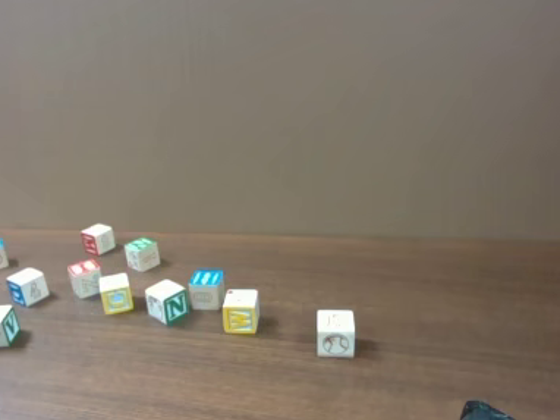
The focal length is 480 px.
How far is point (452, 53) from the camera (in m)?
0.51
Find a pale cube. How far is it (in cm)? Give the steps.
Pixel: (334, 320)
Edge pixels: (335, 310), (335, 356)
Size in pixels = 356 - 310 = 46 px
Actual size ~ 3.8 cm
Depth = focal length * actual size / size in pixels = 480 * 3.8 / 46 = 39.7 cm
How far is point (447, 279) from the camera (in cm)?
50.2
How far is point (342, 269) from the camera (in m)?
0.54
